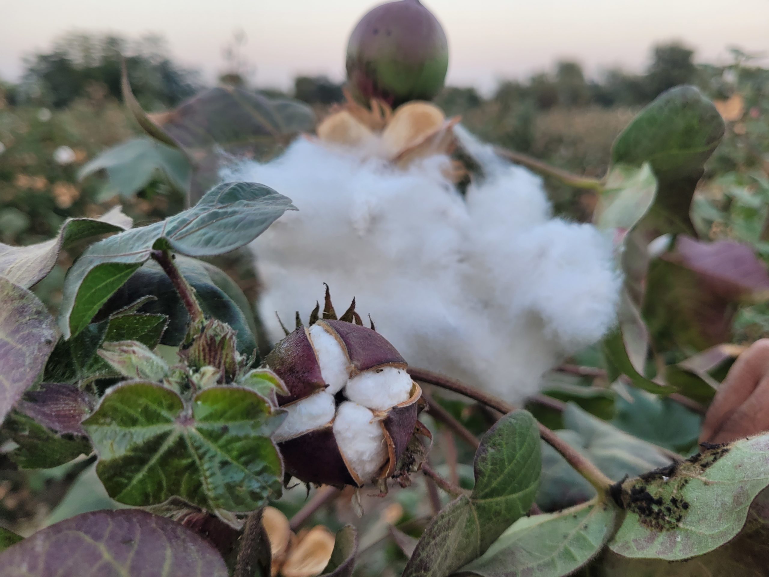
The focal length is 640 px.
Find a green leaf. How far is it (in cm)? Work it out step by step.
Position in the image: (174, 233)
Edges: (63, 295), (284, 196)
Apparent span = √((284 - 63)² + (295 - 196)²) = 242 px
Real span ≈ 5.1 cm
Distance from the camera = focal length × real span / apparent span = 640 × 5.1 / 242 = 13.5 cm
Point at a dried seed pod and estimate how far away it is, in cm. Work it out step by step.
Position in the image: (343, 404)
Edges: (327, 321), (358, 485)
Apparent span = √((358 - 327)² + (485 - 321)²) = 167 px
Real span ≈ 3.2 cm
Distance from the camera = focal length × real span / apparent span = 640 × 3.2 / 167 = 12.3 cm
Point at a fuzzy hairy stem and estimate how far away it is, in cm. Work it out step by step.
Position in the image: (506, 408)
Edges: (409, 368), (612, 482)
Apparent span = √((612 - 409)² + (482 - 368)²) = 233 px
Real span ≈ 6.2 cm
Distance from the camera = focal length × real span / apparent span = 640 × 6.2 / 233 = 17.0 cm
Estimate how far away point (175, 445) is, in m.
0.11
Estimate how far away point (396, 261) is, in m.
0.20
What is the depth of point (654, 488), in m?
0.16
